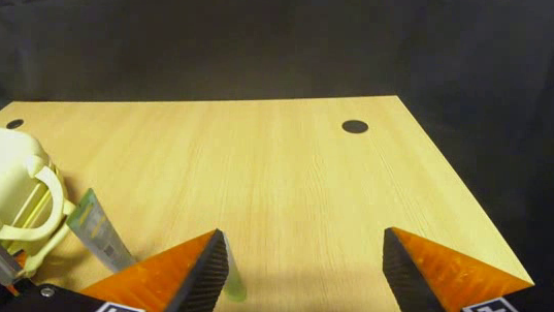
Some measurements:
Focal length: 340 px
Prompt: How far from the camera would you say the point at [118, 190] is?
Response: 51.9 cm

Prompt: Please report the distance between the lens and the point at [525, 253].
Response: 71.2 cm

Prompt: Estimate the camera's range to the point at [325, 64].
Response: 71.7 cm

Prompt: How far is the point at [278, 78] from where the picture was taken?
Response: 74.5 cm

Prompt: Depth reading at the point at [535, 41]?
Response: 50.7 cm

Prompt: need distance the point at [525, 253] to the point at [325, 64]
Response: 82.1 cm

